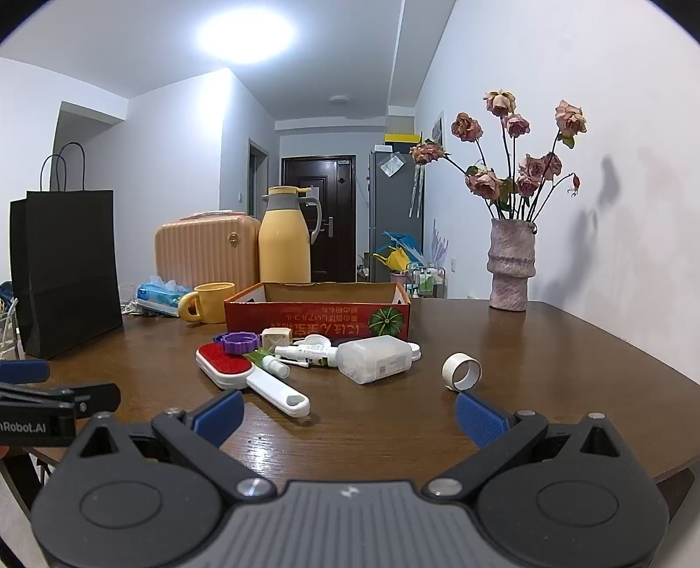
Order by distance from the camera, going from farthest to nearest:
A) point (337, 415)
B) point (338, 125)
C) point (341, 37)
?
point (338, 125)
point (341, 37)
point (337, 415)

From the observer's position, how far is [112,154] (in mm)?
2647

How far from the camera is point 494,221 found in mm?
775

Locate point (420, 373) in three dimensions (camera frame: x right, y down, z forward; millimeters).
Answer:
(96, 81, 443)

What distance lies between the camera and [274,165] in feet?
14.867

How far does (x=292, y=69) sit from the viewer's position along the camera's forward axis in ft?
8.836

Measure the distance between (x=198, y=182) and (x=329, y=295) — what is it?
2760mm

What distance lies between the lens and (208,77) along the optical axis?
8.064 feet

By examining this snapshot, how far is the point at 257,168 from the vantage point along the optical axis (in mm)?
4118

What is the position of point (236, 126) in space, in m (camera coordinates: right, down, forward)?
(-1.253, -2.073, 2.982)

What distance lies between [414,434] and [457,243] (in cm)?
192.3

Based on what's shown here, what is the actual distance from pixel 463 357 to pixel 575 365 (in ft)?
0.797

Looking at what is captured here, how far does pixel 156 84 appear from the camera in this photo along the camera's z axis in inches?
93.64

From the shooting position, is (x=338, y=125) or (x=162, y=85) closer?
(x=162, y=85)

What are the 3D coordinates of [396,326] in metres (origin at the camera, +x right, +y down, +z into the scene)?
(0.076, 0.018, 0.547)

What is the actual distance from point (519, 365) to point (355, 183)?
481.6 cm

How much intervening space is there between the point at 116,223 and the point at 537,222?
3.852m

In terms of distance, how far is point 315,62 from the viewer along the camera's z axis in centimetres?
257.3

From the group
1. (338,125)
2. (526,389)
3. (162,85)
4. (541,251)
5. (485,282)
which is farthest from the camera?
(338,125)

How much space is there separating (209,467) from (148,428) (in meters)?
0.031

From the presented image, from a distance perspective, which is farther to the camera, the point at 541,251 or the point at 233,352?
the point at 541,251

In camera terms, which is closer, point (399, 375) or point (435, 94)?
point (399, 375)

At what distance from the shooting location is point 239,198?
11.018 ft
